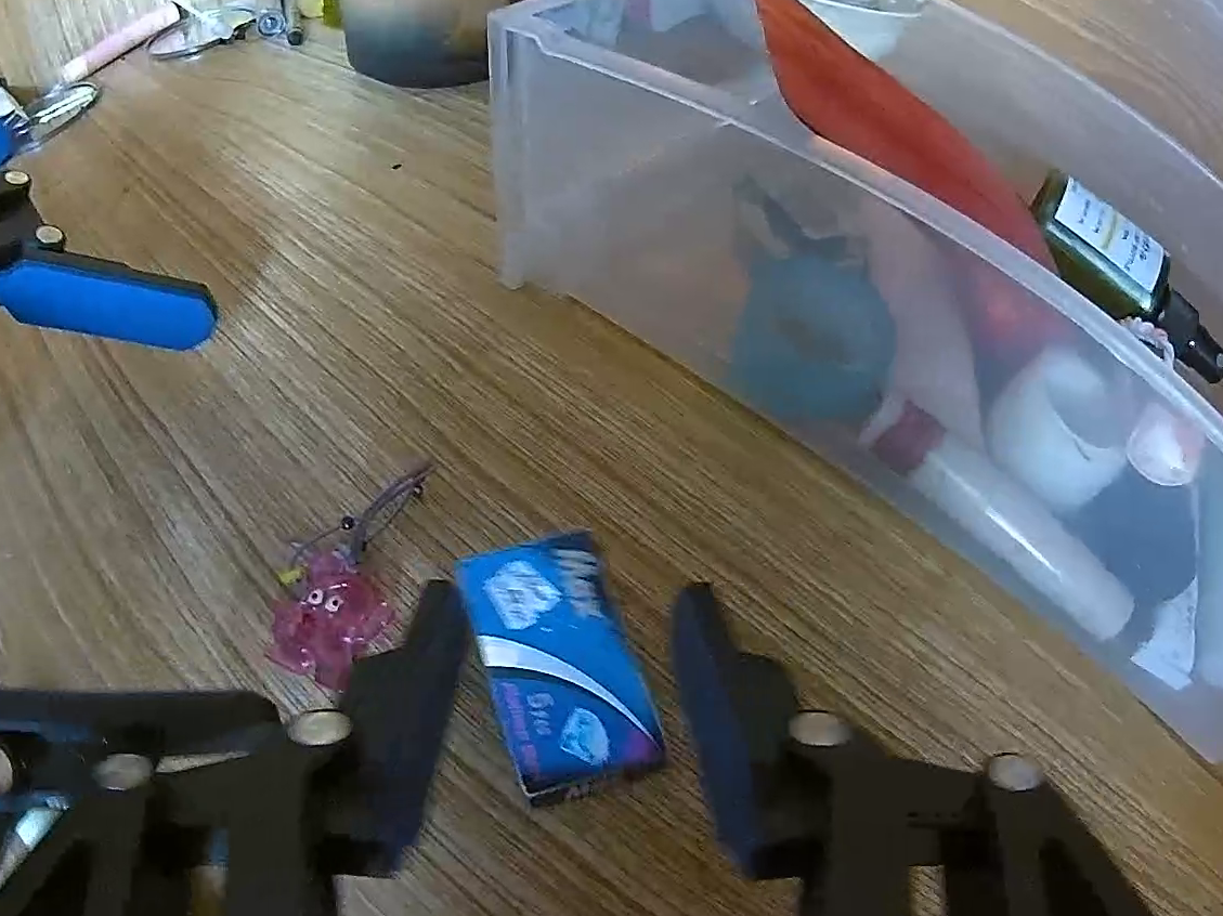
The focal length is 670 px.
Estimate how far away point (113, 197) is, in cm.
20.8
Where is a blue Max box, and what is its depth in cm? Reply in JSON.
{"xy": [577, 719], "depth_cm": 10.8}
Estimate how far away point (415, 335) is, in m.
0.169
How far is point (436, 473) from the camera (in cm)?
14.6
